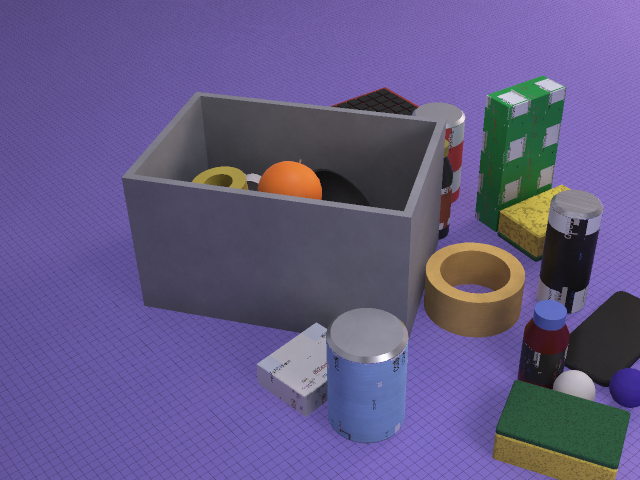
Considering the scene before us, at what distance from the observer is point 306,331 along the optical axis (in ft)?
3.06

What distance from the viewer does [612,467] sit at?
76.8 cm

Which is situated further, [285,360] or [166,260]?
[166,260]

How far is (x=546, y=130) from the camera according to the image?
1073mm

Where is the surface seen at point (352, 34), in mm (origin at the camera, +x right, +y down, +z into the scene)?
(59, -372, 1629)

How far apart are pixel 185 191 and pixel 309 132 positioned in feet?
0.68

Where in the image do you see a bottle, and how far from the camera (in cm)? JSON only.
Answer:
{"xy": [544, 345], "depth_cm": 85.3}

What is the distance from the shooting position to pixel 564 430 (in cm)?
79.9

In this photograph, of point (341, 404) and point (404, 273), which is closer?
point (341, 404)

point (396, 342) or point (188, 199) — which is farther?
point (188, 199)

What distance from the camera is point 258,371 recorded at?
899 mm

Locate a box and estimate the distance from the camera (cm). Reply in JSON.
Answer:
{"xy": [518, 145], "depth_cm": 105.7}

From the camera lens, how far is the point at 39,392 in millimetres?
909

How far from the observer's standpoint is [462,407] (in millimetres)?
879

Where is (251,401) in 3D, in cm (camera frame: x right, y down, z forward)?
(-6.8, 16.0, 89.2)

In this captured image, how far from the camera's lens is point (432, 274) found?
973 millimetres

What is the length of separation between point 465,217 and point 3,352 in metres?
0.57

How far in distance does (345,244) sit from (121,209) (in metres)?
0.41

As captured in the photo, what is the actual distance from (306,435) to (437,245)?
1.115 ft
